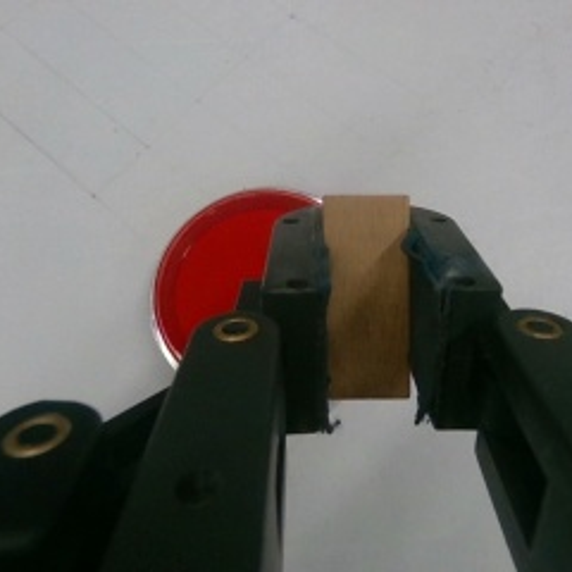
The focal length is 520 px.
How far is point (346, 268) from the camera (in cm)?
10.1
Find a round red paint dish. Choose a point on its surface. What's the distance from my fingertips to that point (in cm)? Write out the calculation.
Where the fingertips would meet: at (356, 263), depth ≈ 10.8 cm
Round red paint dish: at (218, 270), depth ≈ 18.6 cm
Forward = object depth − fingertip depth = 18.6 − 10.8 = 7.8 cm
Right of the fingertips ≈ -4.6 cm
Down from the fingertips ≈ -0.1 cm
Total distance = √(forward² + right² + down²) = √(7.8² + (-4.6)² + (-0.1)²) = 9.1 cm
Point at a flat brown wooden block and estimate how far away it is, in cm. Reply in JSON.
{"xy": [368, 294], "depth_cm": 10.2}
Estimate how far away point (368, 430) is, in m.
0.178
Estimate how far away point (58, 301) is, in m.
0.198
